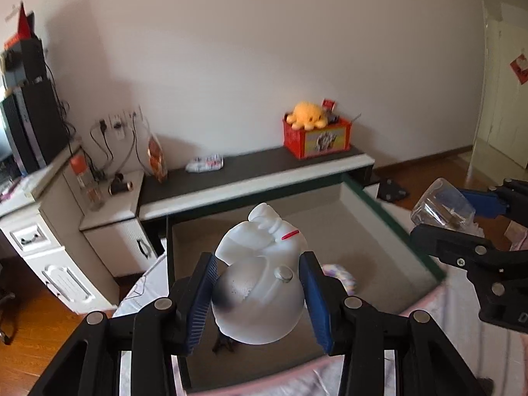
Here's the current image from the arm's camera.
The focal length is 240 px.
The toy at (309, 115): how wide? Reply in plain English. The real-world width of the toy at (309, 115) is close to 19.4 cm.
